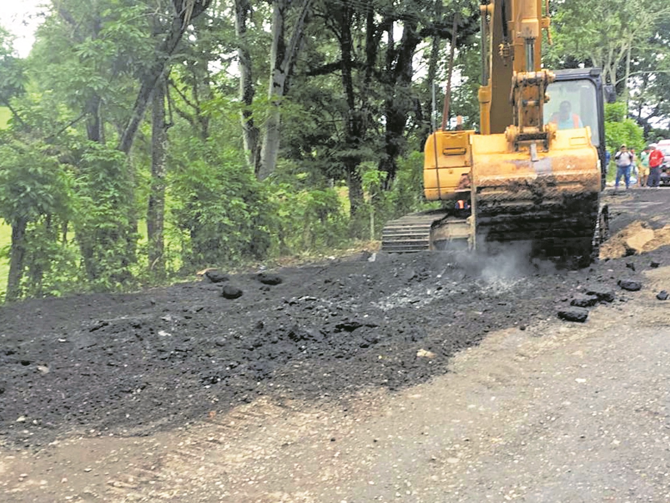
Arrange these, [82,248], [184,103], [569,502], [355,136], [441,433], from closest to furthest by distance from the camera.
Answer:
1. [569,502]
2. [441,433]
3. [82,248]
4. [355,136]
5. [184,103]

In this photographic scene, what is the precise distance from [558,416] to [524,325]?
1.91 meters

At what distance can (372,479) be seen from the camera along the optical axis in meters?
3.45

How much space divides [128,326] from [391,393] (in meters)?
2.90

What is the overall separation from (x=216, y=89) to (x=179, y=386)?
548 inches

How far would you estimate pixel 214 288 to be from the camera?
840 cm

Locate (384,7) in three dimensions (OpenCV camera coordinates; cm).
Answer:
(121, -590, 1561)

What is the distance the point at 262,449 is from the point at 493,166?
14.1 ft

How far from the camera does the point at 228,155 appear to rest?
11453mm

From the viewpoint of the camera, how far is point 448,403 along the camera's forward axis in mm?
4369

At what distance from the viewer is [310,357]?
530 centimetres

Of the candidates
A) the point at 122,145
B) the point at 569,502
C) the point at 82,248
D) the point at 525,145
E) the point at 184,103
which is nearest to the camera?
the point at 569,502

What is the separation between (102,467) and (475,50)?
15949 millimetres

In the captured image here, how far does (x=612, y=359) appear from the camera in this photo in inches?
194

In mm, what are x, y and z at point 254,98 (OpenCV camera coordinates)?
(-1858, -3550, 15103)

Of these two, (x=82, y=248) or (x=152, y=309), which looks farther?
(x=82, y=248)

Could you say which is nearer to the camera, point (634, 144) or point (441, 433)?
point (441, 433)

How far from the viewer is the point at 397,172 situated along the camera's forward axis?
15673 millimetres

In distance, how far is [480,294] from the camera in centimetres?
711

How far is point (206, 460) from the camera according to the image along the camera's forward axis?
12.3ft

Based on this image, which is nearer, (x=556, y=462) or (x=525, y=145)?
(x=556, y=462)

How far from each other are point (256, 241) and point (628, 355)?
7477 mm

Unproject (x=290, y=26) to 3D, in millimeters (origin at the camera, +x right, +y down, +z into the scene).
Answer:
(-1071, -5372, 15504)
